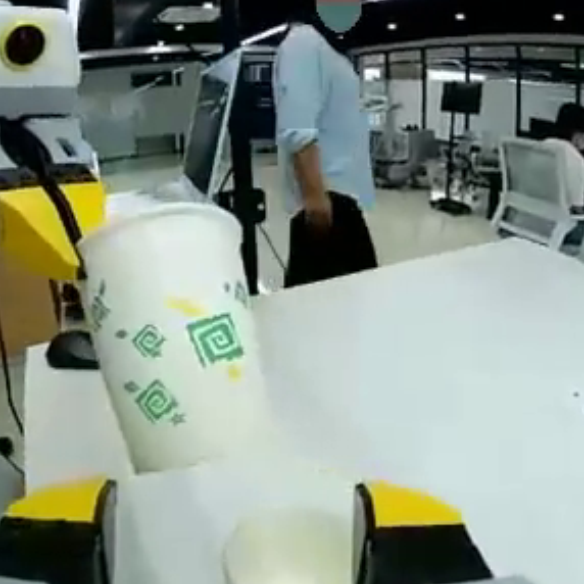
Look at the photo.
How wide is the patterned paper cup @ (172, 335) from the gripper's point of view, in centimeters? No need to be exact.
5 centimeters.
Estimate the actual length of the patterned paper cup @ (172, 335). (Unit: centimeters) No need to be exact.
9 centimeters.
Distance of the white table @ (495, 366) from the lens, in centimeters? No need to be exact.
48 centimeters.
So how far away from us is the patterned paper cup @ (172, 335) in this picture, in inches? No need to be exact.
5 inches.
